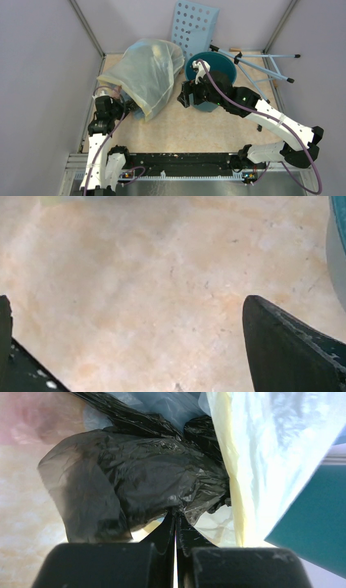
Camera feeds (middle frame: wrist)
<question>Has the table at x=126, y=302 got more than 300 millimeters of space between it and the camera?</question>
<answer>yes</answer>
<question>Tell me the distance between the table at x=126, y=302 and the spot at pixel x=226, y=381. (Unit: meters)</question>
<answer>Looks like 0.128 meters.</answer>
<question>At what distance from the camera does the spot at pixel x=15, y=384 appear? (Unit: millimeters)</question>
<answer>The spot at pixel x=15, y=384 sits about 494 millimeters away.</answer>
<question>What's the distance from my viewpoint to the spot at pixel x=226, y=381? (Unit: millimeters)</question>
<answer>The camera is 446 millimeters from the spot at pixel x=226, y=381.</answer>
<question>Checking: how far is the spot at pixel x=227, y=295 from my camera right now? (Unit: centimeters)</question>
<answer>Somewhere near 45.0 centimeters.</answer>
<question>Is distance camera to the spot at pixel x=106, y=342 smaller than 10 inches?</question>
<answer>no</answer>
